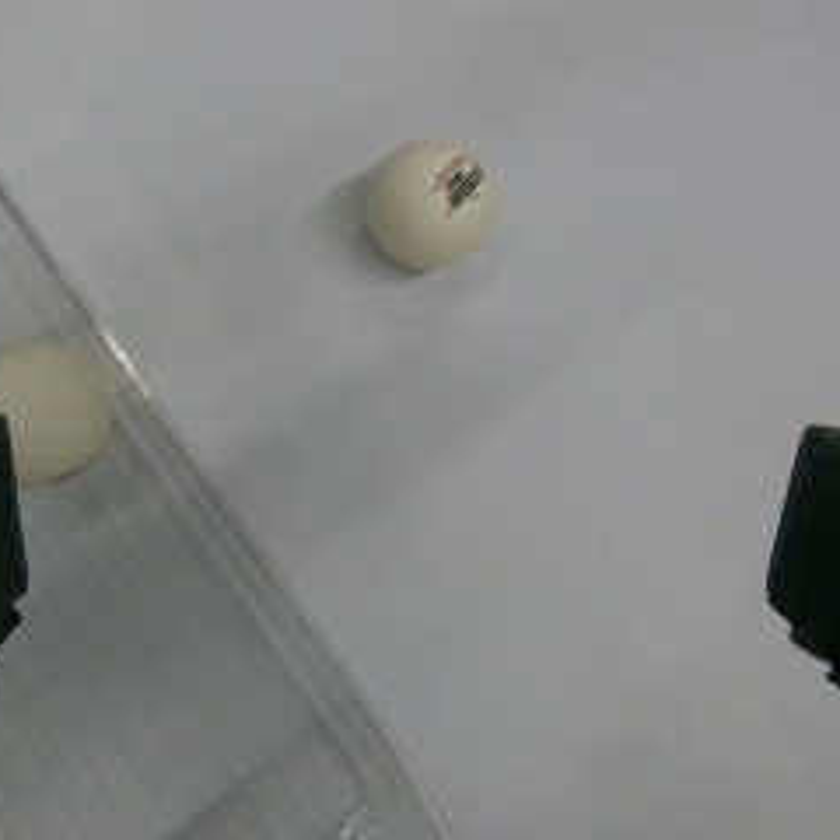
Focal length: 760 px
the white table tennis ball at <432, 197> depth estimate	22 cm
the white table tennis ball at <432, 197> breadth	4 cm
